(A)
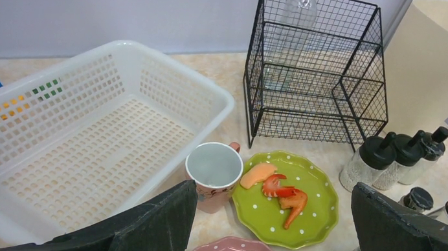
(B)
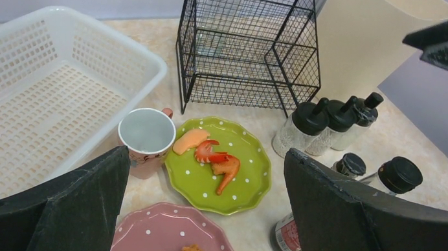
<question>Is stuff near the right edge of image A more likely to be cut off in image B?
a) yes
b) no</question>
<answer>b) no</answer>
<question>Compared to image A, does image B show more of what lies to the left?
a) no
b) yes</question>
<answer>a) no</answer>
